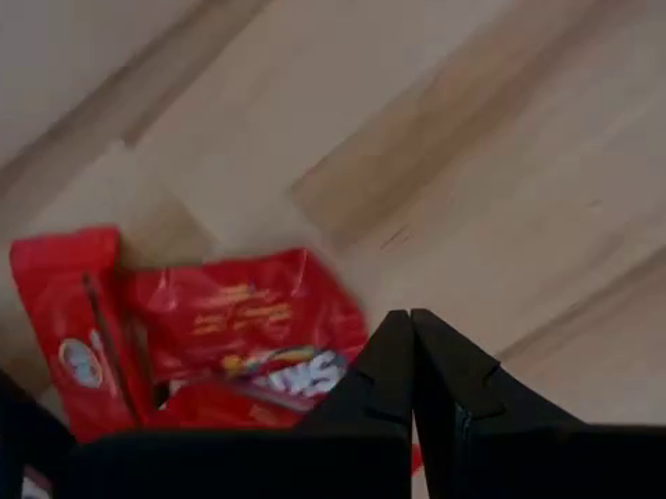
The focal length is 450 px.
Tell me how far into the scene pixel (158, 265) sits, measured from the camera.
A: 340 mm
B: 155 mm
B
What's the distance to pixel (292, 412) from the camera position?
A: 33 mm
B: 70 mm
C: 152 mm
C
How far into the scene is pixel (156, 146), counting from the camera?
A: 247 mm
B: 144 mm
B
depth of pixel (56, 334)
A: 152 mm
B: 108 mm
A
